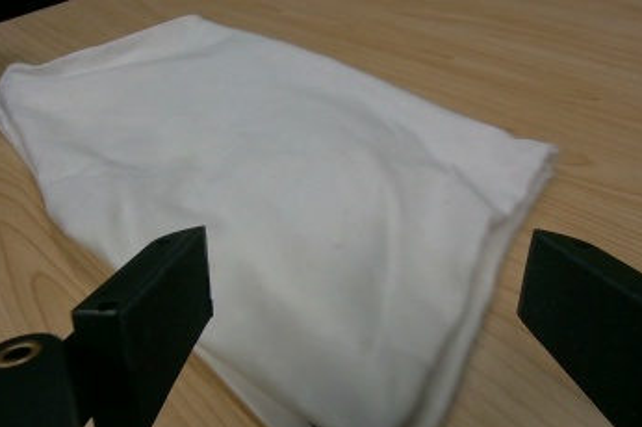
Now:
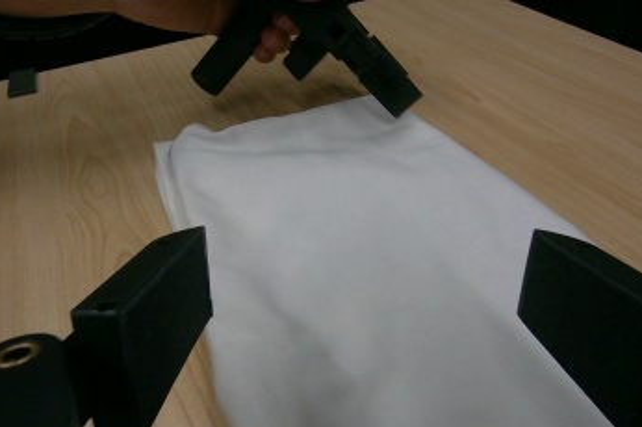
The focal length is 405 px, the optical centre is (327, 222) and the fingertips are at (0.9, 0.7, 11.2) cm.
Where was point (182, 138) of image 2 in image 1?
[6, 76]
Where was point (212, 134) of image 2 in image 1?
[35, 67]
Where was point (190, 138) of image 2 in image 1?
[13, 74]
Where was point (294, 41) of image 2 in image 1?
out of view
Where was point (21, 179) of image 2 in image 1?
out of view
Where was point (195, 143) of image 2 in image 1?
[20, 77]
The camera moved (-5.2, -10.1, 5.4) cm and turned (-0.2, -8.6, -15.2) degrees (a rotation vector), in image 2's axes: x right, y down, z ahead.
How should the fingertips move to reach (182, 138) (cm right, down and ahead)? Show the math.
Same point in image 1: (6, 76)
Lens distortion: small
Without the rotation = (6, 76) rotated by (0.2, 8.6, 15.2) degrees = (137, 23)
Disparity in y = 23 - 138 = -115 px
Pixels from centre = 23 - 222 = -199 px
Depth = (focal length × move down - pixels from centre × move ahead) / disparity = (405 × (-10.1) - (-199) × 5.4) / (-115) = (-4090.5 - (-1074.6)) / (-115) = -3015.9 / (-115) = 26.2 cm
Right of the camera = (x - centre x) × depth / focal length = (182 - 327) × 26.2 / 405 = -9.4 cm
Down from the camera = (y - centre y) × depth / focal length = (138 - 222) × 26.2 / 405 = -5.4 cm
From the fingertips = (right, down, depth) - fingertips = (-9.4, -5.4, 26.2) - (0.9, 0.7, 11.2) = (-10.3, -6.1, 15.0) cm
Between the fingers? no
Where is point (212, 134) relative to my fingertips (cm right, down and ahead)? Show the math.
Same point in image 1: (35, 67)
Lens distortion: small
Without the rotation = (35, 67) rotated by (0.2, 8.6, 15.2) degrees = (163, 20)
Disparity in y = 20 - 134 = -114 px
Pixels from centre = 20 - 222 = -202 px
Depth = (focal length × move down - pixels from centre × move ahead) / disparity = (405 × (-10.1) - (-202) × 5.4) / (-114) = (-4090.5 - (-1090.8)) / (-114) = -2999.7 / (-114) = 26.3 cm
Right of the camera = (x - centre x) × depth / focal length = (212 - 327) × 26.3 / 405 = -7.5 cm
Down from the camera = (y - centre y) × depth / focal length = (134 - 222) × 26.3 / 405 = -5.7 cm
From the fingertips = (right, down, depth) - fingertips = (-7.5, -5.7, 26.3) - (0.9, 0.7, 11.2) = (-8.4, -6.4, 15.1) cm
Between the fingers? no
